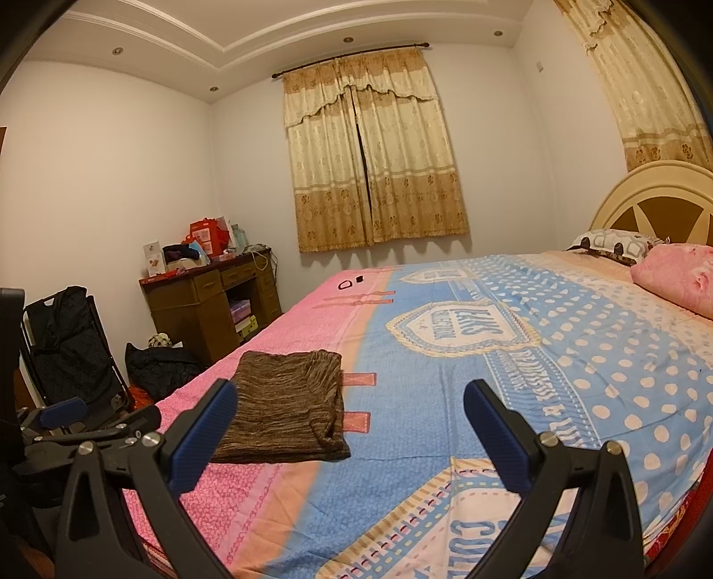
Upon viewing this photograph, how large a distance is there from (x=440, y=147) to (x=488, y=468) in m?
2.15

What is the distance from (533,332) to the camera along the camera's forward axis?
452 millimetres

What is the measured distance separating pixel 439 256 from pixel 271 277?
1492 mm

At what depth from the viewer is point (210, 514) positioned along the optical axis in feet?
0.62

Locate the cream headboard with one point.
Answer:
(655,192)

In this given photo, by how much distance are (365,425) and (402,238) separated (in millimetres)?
2014

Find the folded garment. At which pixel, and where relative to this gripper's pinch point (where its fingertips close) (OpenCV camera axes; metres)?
(285, 401), offset (-0.092, 0.102, 0.241)

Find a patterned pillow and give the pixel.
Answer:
(614, 242)

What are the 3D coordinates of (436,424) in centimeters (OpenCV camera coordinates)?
(10.5, 14.3, 29.2)

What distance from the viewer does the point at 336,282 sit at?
4.209 feet

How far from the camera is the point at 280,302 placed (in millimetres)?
2609

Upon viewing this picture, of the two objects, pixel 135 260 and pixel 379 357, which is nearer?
pixel 379 357

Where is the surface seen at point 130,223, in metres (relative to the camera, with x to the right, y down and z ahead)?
(-1.593, -0.597, 1.462)

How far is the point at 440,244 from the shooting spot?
6.814 ft

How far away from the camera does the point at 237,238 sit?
7.691ft

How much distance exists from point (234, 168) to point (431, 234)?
1975 mm

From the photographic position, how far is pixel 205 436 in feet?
0.24

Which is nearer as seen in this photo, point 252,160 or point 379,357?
point 379,357

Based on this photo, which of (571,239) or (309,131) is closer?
(571,239)

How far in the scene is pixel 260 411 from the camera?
1.133 feet

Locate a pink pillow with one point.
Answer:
(677,276)
